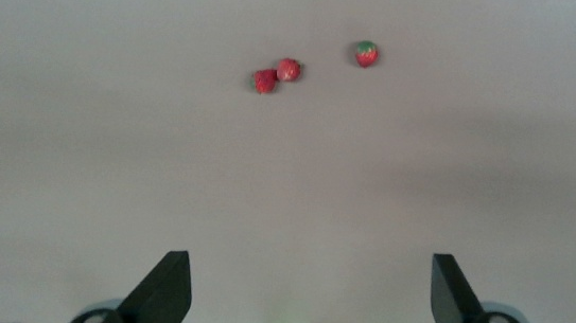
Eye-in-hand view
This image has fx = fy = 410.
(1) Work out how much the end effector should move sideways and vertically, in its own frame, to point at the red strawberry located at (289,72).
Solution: Left 5.5 centimeters and up 7.0 centimeters
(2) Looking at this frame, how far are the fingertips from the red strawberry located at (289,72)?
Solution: Approx. 39.9 centimeters
